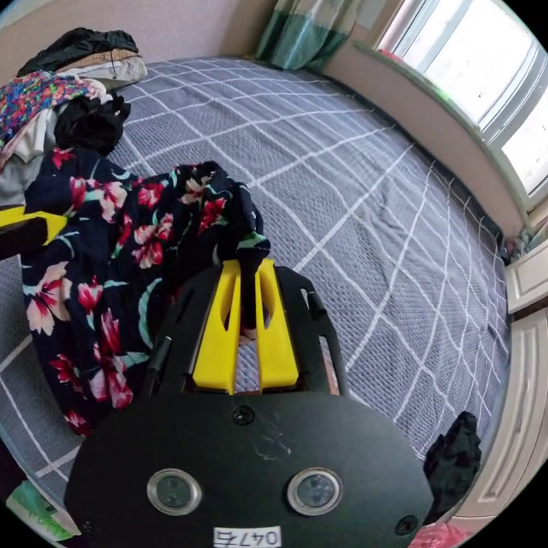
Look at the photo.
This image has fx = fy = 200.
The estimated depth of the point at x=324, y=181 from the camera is 43.3 cm.
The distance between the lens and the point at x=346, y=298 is 34.5 cm.
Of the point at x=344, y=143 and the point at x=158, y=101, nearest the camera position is the point at x=158, y=101.
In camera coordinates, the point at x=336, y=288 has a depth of 34.7 cm.
